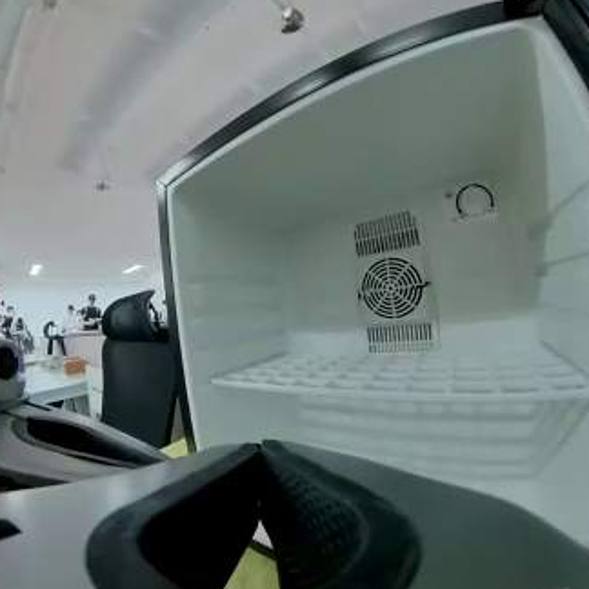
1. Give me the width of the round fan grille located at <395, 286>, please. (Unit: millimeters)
83
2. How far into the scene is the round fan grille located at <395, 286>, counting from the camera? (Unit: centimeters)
34.3
